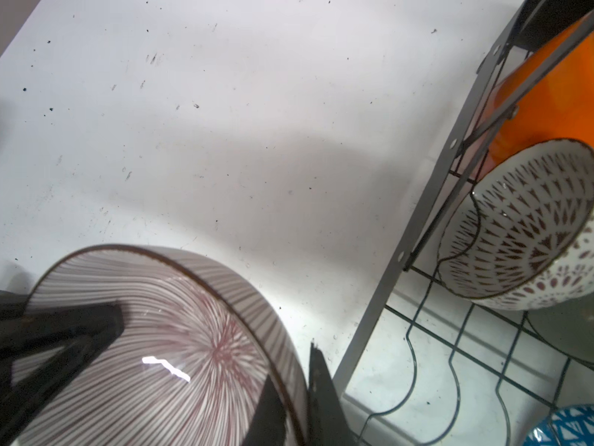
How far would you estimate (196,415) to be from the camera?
0.122 m

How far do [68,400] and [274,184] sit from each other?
20.6 cm

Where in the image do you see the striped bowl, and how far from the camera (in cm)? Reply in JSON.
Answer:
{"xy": [159, 328], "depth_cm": 12.3}

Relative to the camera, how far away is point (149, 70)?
322 millimetres

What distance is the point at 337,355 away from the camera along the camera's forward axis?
223 millimetres

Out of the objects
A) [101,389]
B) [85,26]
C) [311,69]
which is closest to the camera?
[101,389]

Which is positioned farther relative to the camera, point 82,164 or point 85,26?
point 85,26

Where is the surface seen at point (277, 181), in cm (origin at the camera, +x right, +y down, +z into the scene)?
(-2.0, -4.1, 26.7)

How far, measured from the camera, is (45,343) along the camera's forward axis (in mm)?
88

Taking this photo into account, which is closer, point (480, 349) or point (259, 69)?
point (480, 349)

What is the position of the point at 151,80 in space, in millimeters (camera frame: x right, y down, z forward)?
(-185, -170, 318)

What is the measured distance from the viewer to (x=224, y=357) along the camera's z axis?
125 mm

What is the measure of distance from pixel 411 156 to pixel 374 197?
0.057 m

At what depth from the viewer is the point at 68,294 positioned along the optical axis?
9.7 cm

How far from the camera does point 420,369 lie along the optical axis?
21.2 cm

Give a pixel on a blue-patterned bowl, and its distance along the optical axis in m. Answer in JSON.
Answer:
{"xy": [591, 425], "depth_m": 0.164}

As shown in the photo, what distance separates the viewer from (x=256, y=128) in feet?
0.934

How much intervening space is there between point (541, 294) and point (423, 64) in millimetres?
250

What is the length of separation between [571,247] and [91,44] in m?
0.531
